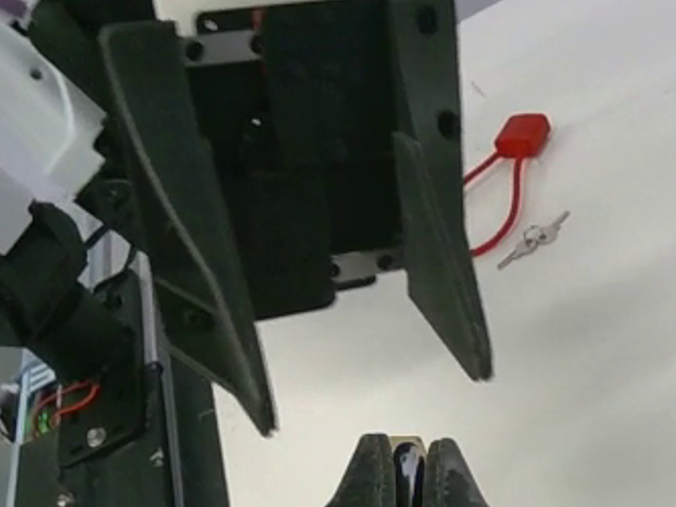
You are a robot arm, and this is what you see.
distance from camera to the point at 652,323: 17.6 inches.
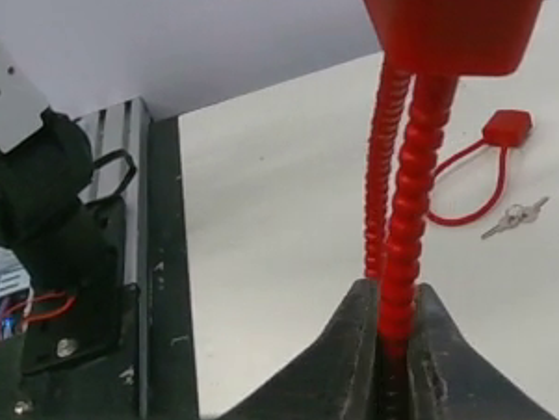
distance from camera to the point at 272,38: 33.4 inches.
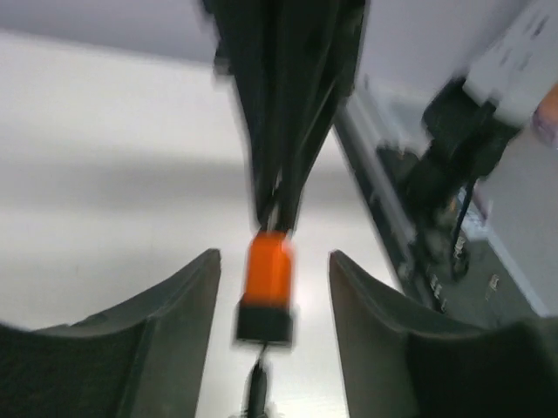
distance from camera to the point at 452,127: 13.5 inches.
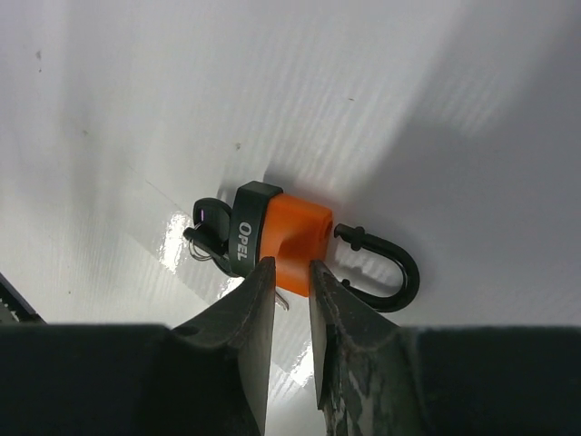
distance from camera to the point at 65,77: 9.0 inches.
